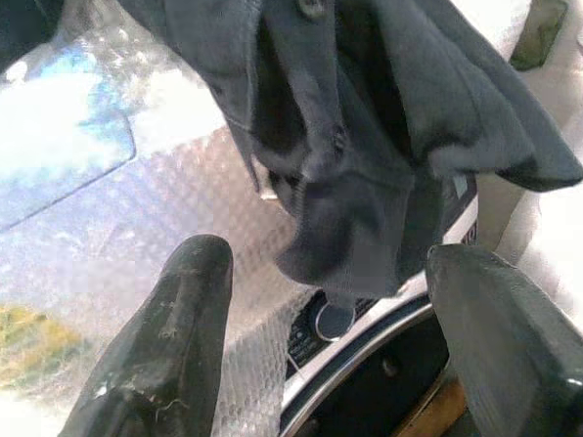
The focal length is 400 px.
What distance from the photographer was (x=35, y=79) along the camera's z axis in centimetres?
16.9

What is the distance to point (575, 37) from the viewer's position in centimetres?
41.8

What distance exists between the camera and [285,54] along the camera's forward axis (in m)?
0.11

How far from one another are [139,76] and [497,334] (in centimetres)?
17.9

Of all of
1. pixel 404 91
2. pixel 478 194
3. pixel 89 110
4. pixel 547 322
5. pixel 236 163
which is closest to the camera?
pixel 547 322

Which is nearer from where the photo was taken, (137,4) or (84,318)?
(137,4)

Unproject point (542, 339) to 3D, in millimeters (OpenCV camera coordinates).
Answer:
(39, 19, 61)

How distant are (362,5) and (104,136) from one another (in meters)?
0.12

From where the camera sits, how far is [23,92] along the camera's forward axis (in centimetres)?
16.7

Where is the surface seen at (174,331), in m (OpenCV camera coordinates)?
(-0.018, 0.018, 0.063)

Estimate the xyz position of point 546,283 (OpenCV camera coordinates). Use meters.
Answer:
(0.326, 0.082, 0.503)

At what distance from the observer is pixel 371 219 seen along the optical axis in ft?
0.55

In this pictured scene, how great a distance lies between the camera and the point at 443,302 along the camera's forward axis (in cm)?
9.5

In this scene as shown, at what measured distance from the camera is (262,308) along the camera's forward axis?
313 millimetres

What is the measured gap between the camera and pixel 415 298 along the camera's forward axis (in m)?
0.49

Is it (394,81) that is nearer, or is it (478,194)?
(394,81)

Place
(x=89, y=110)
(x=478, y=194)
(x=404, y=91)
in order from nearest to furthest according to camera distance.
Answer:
1. (x=404, y=91)
2. (x=89, y=110)
3. (x=478, y=194)

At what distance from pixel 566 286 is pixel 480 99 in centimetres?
45.1

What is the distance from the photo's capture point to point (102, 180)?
0.604 ft

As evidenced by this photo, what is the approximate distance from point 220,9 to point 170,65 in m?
0.09

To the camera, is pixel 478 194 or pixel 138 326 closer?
pixel 138 326

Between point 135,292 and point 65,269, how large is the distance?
1.63 inches
